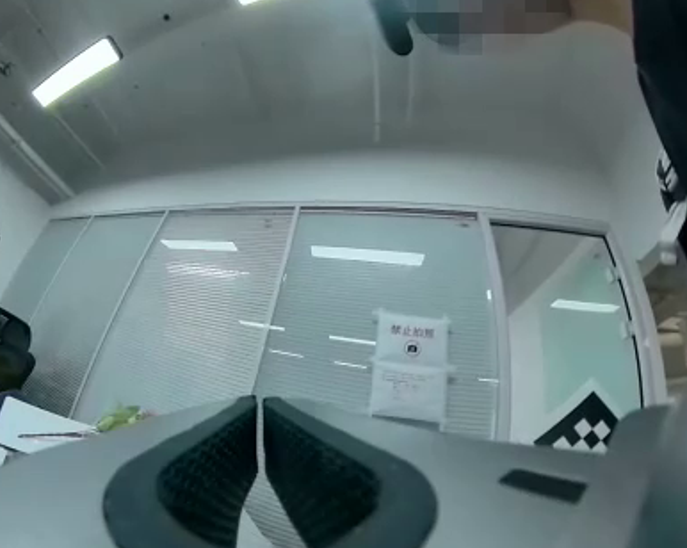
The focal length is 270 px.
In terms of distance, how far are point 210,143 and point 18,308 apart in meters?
3.109

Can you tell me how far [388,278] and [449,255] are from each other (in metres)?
0.403

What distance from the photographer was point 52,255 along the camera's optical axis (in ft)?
6.537

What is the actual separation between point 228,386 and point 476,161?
2.356 m

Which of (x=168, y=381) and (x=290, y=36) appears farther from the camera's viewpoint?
(x=290, y=36)

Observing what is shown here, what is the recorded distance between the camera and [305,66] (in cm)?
215.4

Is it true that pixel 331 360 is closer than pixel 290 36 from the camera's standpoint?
Yes

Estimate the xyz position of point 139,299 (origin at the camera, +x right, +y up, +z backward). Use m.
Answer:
(-1.500, -0.218, -1.621)

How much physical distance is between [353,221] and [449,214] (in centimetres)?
63.8

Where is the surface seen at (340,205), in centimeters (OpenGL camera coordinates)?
(-0.8, 47.4, -186.0)

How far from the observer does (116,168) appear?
263.8 cm

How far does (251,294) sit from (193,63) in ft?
8.472

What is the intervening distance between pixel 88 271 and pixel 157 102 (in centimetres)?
224.8

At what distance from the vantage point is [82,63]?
1.138 m

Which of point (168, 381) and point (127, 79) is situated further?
point (127, 79)

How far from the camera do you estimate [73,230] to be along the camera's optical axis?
2153 mm

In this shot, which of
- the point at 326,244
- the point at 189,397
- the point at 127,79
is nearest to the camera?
the point at 189,397

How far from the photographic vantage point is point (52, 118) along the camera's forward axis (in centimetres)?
199.4

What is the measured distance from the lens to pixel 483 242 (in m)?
1.691

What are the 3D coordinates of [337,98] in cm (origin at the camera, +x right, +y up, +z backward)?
(2.4, 172.8, -241.5)

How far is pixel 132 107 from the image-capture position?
2.378 meters

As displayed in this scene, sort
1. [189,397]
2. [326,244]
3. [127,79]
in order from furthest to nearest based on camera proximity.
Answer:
[127,79] > [326,244] > [189,397]

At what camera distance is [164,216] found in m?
2.029
